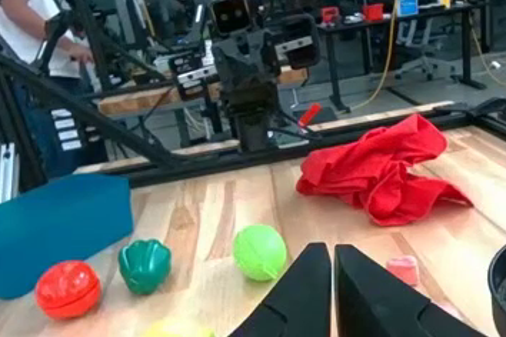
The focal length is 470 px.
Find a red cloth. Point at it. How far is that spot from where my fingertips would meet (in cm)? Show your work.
Where the fingertips would meet: at (343, 262), depth ≈ 10.9 cm
Red cloth: at (355, 172), depth ≈ 53.1 cm
Forward = object depth - fingertip depth = 53.1 - 10.9 = 42.2 cm
Right of the fingertips ≈ 5.5 cm
Down from the fingertips ≈ -3.1 cm
Distance = √(forward² + right² + down²) = √(42.2² + 5.5² + (-3.1)²) = 42.7 cm
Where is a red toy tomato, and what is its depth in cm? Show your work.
Pixel: (66, 292)
Opposite edges: (55, 266), (80, 315)
Apparent span = √((80 - 55)² + (315 - 266)²) = 55 px
Physical span ≈ 5.1 cm
Depth = focal length × physical span / apparent span = 470 × 5.1 / 55 = 43.6 cm
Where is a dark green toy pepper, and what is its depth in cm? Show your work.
Pixel: (146, 257)
Opposite edges: (145, 242), (145, 293)
Apparent span = 293 - 242 = 51 px
Physical span ≈ 5.0 cm
Depth = focal length × physical span / apparent span = 470 × 5.0 / 51 = 46.1 cm
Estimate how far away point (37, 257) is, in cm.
49.0
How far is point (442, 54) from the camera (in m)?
4.82
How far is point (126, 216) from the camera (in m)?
0.58
